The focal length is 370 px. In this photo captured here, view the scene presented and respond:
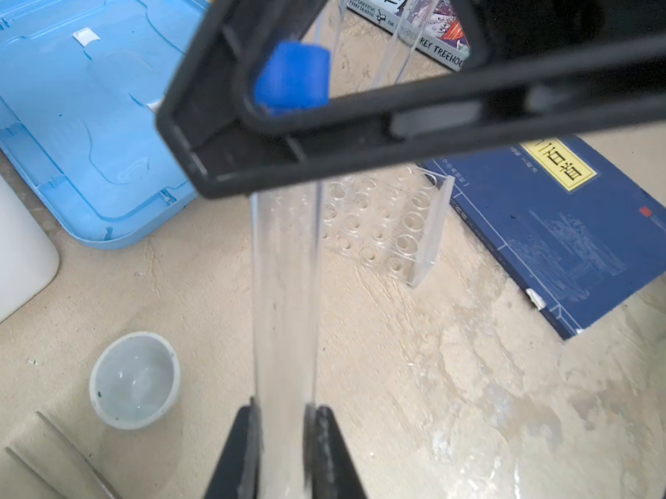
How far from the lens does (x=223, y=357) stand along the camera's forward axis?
0.232 meters

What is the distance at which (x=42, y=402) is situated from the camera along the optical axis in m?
0.204

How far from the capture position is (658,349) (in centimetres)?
28.0

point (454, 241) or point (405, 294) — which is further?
point (454, 241)

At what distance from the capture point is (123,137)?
290 mm

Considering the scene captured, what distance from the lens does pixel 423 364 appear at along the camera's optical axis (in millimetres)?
250

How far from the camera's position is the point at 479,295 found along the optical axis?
10.99 inches

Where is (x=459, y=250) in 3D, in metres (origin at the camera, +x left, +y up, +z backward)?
(-0.093, 0.001, -0.294)

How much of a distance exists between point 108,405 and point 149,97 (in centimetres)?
25.2

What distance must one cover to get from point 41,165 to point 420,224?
1.007ft

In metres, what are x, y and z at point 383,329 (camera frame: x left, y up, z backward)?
(-0.031, -0.049, -0.256)

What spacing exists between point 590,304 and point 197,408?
0.266 metres

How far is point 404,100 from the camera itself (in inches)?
1.84

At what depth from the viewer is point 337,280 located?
0.267 m

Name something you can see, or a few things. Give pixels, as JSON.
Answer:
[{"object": "tube", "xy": [284, 300]}]

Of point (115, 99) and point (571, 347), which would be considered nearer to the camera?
point (571, 347)

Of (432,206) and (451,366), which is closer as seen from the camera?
(451,366)

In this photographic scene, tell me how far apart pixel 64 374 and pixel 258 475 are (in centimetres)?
20.1
